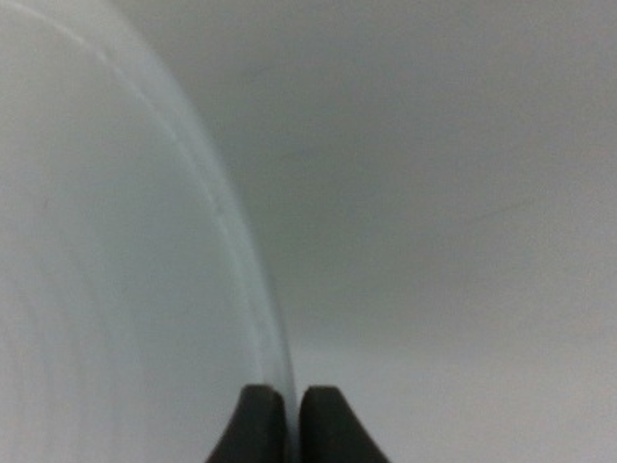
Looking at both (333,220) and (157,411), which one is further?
(333,220)

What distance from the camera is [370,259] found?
221 mm

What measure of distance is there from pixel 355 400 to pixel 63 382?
10.6 cm

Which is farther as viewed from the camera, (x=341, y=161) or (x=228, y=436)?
(x=341, y=161)

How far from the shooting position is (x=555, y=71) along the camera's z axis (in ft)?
0.703

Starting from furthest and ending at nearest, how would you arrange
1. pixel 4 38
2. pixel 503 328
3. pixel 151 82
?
pixel 151 82 → pixel 503 328 → pixel 4 38

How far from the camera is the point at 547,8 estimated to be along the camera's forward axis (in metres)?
0.216

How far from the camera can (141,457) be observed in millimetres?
134

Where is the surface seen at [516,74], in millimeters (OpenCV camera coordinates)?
(58, -44, 216)

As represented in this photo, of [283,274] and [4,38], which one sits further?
[283,274]

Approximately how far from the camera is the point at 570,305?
20.9 centimetres

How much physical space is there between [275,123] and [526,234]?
8.0 centimetres

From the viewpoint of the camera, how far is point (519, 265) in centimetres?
21.3

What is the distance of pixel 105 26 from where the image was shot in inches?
9.63

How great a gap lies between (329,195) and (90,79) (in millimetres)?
105

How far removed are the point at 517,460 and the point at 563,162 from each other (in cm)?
8.3

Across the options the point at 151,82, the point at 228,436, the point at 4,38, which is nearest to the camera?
the point at 228,436

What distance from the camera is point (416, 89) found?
22.2 cm

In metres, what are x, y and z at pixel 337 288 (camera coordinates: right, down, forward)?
(0.009, 0.017, 0.222)

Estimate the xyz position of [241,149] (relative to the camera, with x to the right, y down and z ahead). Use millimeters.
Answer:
(-21, -26, 231)

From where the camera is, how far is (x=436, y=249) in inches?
8.55

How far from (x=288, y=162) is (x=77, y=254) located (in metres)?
0.105

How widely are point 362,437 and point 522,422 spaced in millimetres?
125
